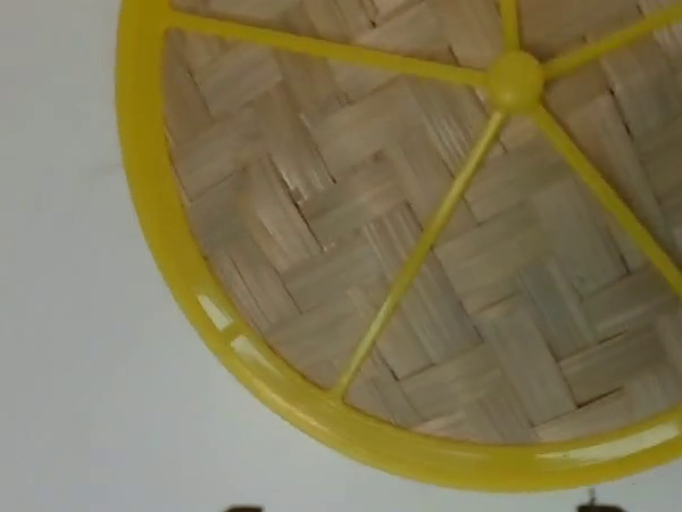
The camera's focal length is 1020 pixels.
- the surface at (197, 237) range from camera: 11 inches
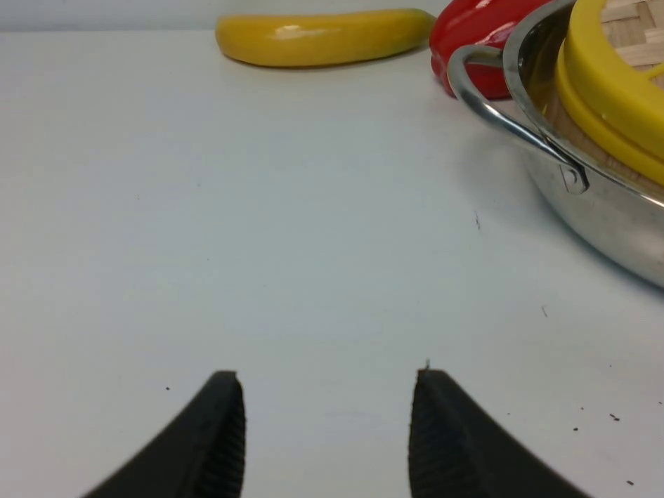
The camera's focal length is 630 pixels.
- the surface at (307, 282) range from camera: 13 inches
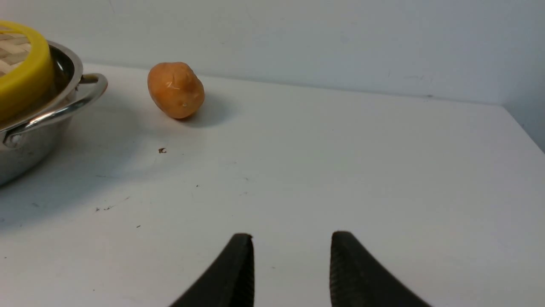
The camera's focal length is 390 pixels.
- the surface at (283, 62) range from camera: 22 inches
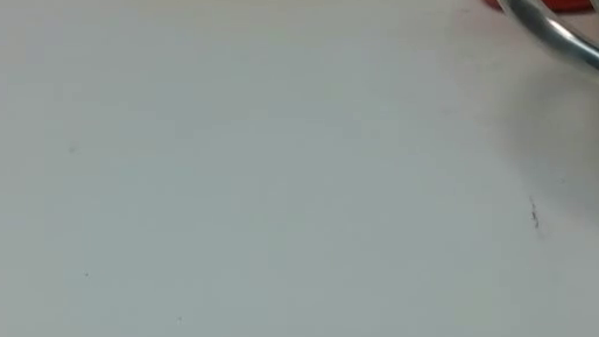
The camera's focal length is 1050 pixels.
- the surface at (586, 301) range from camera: 13 inches
